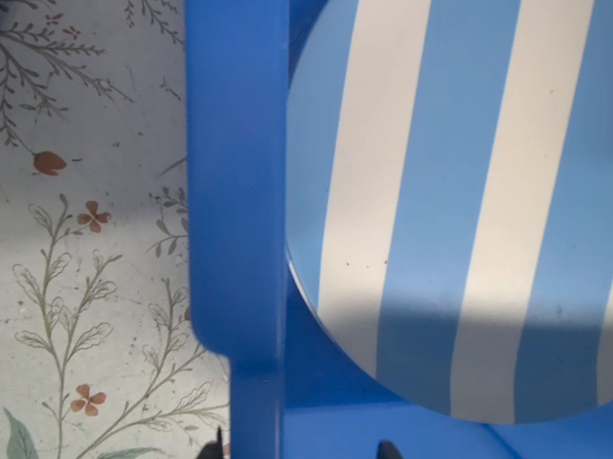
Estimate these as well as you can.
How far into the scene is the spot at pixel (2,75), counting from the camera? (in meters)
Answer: 0.157
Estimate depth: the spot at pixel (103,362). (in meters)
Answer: 0.174
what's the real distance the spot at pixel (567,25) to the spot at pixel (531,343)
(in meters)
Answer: 0.122
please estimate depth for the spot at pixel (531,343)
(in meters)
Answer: 0.177
